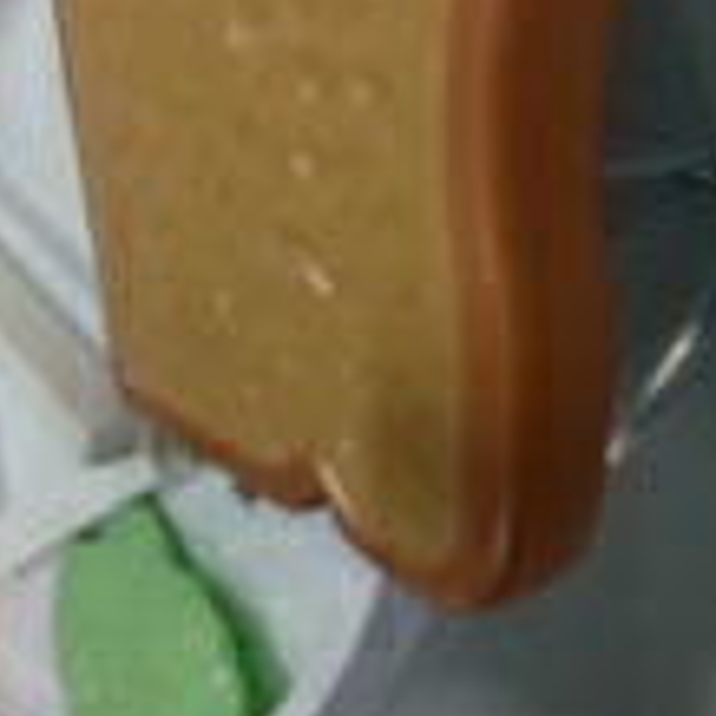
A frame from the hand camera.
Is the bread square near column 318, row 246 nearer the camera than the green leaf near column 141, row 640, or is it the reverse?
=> the bread square
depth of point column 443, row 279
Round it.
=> 8 centimeters
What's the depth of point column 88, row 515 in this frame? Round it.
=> 17 centimeters
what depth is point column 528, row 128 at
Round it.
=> 7 centimeters
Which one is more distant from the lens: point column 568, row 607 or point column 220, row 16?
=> point column 568, row 607
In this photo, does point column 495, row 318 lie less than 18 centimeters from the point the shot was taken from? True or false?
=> true
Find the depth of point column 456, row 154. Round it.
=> 7 centimeters
